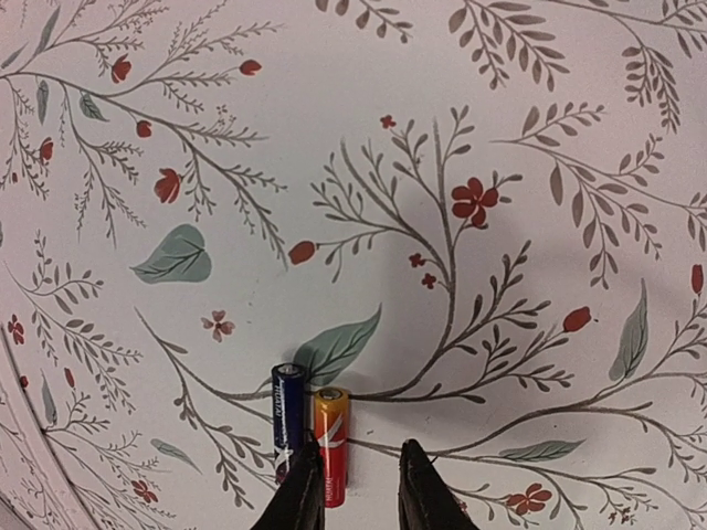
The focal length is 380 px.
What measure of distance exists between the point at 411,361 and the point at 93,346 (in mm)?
126

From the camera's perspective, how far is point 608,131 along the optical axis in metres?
0.091

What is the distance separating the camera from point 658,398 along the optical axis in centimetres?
9.6

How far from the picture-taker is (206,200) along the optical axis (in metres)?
0.112

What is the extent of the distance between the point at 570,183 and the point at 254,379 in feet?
0.375

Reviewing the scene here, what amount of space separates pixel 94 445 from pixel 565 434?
19.8cm

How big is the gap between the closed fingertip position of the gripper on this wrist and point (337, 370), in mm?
27

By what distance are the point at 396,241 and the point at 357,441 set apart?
2.56 inches

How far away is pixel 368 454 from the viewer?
11.3 cm

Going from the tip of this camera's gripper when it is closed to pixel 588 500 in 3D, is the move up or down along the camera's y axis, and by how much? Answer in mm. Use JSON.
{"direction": "down", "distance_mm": 37}

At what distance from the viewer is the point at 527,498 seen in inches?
4.19

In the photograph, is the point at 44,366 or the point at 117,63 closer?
the point at 117,63

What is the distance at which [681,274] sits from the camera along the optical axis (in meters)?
0.091

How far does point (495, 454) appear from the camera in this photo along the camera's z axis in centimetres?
10.6

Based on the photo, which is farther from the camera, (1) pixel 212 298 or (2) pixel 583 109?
(1) pixel 212 298

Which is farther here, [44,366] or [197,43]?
[44,366]

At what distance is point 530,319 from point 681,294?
5.7 centimetres

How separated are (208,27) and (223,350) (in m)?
0.111

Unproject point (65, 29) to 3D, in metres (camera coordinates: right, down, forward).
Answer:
(-0.135, -0.109, 0.116)

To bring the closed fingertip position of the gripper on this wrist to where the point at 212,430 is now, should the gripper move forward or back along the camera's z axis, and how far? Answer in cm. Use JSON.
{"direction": "forward", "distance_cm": 2.8}

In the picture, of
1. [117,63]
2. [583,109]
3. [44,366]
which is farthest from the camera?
[44,366]

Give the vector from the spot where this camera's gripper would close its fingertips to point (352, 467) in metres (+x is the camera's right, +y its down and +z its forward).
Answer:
(-0.002, 0.017, 0.021)

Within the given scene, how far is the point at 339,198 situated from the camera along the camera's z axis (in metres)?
0.105

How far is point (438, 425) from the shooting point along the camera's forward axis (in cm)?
10.8

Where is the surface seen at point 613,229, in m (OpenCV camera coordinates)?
(0.077, -0.010, 0.094)

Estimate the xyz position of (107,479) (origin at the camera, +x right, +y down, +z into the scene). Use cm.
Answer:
(-12.2, 10.7, 13.6)

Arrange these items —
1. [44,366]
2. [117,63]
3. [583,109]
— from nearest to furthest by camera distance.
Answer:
[583,109], [117,63], [44,366]
